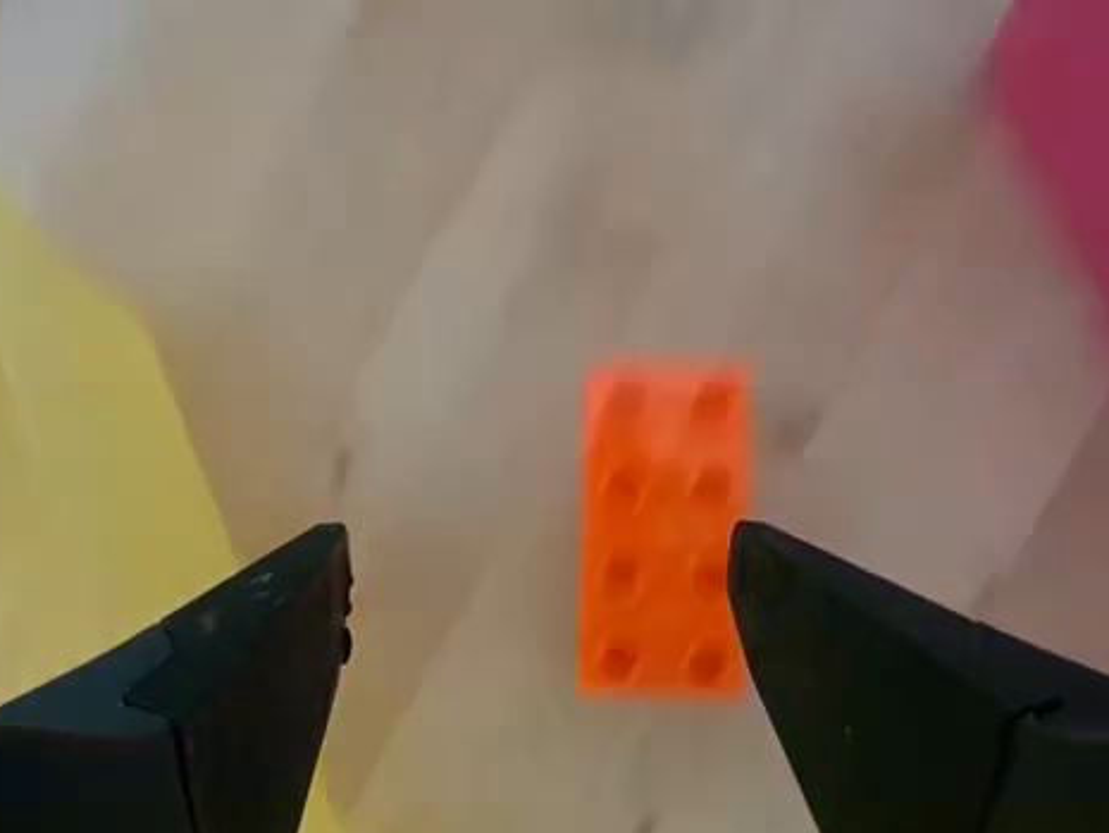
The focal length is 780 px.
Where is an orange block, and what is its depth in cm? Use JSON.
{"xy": [668, 464], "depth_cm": 14.5}
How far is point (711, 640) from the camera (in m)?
0.14
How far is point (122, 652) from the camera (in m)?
0.07
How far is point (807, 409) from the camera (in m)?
0.16
